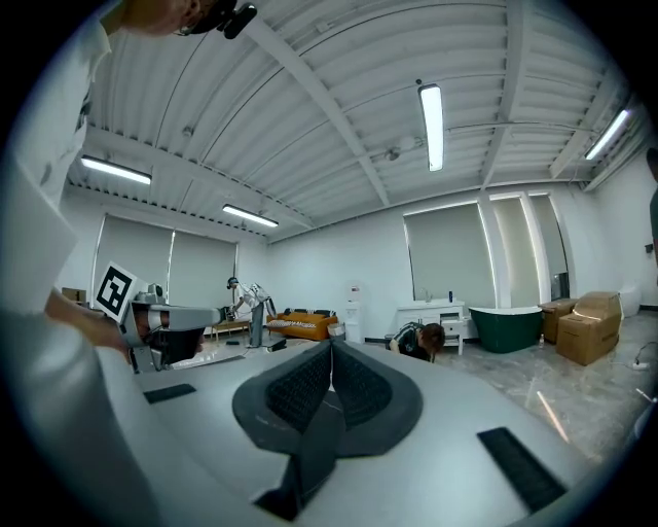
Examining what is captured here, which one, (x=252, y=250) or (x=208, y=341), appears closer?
(x=208, y=341)

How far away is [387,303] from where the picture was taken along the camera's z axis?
115.60 inches

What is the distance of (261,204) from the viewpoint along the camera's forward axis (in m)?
2.642

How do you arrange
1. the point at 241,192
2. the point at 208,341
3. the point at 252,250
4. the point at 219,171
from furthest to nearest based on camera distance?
the point at 252,250 > the point at 208,341 > the point at 241,192 > the point at 219,171

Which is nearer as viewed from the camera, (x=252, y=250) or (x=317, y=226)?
(x=317, y=226)

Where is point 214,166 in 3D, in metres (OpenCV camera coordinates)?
(-1.723, -1.436, 1.740)

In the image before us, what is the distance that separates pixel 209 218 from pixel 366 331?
4570 mm

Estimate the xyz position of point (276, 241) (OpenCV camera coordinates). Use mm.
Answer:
(-1704, -687, 4602)

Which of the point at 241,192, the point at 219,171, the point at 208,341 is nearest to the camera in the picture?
the point at 219,171

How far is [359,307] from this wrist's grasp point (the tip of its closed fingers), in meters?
2.938

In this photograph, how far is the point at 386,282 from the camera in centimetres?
299.8

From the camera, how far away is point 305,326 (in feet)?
10.004

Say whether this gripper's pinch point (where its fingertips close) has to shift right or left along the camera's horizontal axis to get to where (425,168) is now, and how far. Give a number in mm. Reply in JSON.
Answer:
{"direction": "right", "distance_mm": 1520}

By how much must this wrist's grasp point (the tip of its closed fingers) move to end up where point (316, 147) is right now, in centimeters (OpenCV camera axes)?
(-19.0, -156.1, 163.2)

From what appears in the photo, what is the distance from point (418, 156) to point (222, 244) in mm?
4874

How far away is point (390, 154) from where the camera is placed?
1.470 meters

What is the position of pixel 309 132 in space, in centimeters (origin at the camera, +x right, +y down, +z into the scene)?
(-25.1, -154.8, 149.7)

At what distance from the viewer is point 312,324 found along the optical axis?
306.6cm

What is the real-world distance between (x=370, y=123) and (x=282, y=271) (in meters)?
4.050

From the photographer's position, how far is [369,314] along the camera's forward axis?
10.083 feet

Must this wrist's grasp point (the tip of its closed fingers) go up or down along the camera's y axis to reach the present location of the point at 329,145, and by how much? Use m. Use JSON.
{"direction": "up", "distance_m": 1.569}

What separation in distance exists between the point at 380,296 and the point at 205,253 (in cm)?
443.6

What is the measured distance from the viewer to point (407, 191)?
2.682 metres

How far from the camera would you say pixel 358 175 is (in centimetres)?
230.6

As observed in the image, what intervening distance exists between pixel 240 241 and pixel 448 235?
16.928 ft

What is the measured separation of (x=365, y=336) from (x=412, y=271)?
1.642 meters

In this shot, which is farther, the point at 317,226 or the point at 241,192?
the point at 317,226
